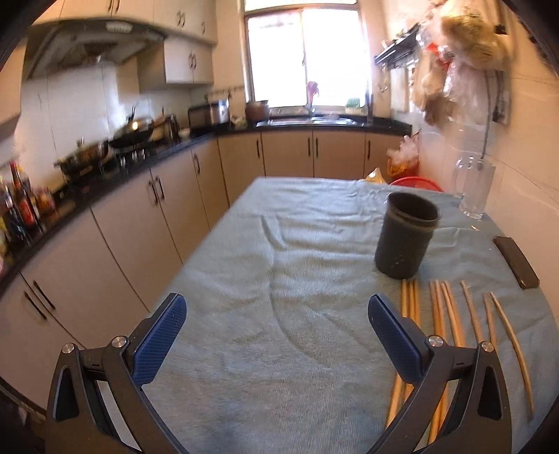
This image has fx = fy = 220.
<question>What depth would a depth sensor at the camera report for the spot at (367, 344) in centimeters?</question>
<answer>19.4 centimetres</answer>
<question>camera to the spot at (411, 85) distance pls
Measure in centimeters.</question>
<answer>93.4 centimetres</answer>
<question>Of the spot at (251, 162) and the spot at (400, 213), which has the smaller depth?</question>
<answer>the spot at (400, 213)</answer>
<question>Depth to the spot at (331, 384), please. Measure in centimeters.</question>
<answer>16.3 centimetres</answer>
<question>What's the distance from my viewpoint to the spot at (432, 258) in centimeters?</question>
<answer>29.0 centimetres</answer>
